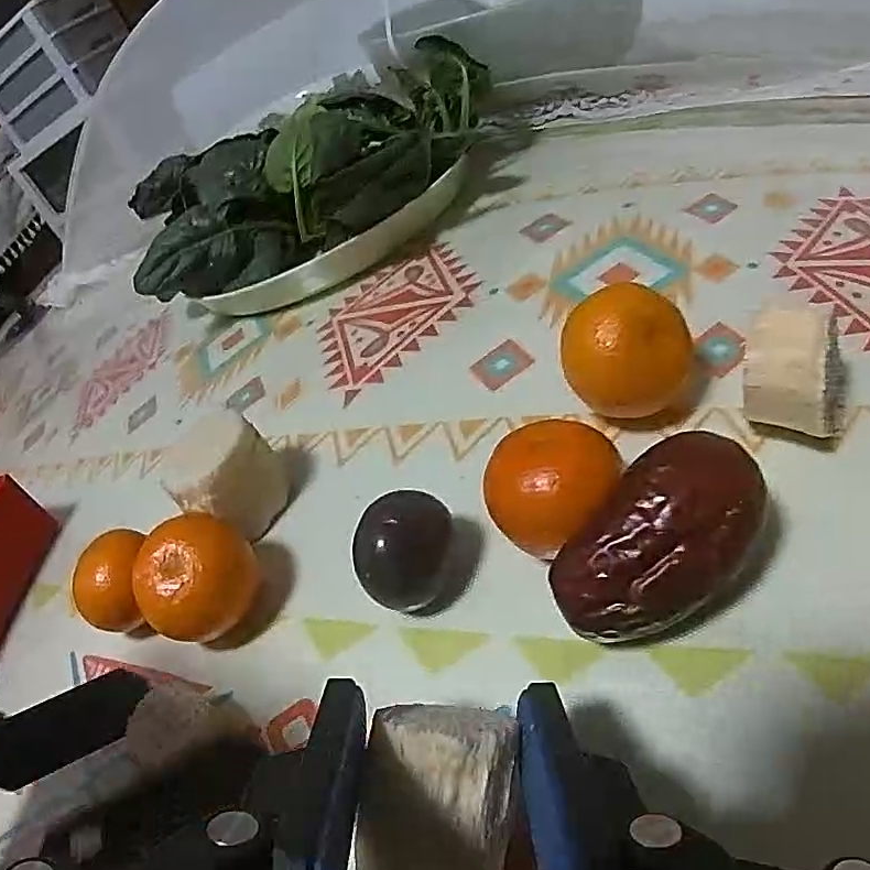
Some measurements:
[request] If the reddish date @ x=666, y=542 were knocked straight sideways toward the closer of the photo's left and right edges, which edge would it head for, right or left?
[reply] Right.
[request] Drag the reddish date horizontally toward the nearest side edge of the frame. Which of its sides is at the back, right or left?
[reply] Left.
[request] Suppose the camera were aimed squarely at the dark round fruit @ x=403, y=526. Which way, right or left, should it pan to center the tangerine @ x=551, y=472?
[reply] Right.
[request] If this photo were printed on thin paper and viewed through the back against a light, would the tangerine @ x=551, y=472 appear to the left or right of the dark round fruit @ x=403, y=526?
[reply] Left.
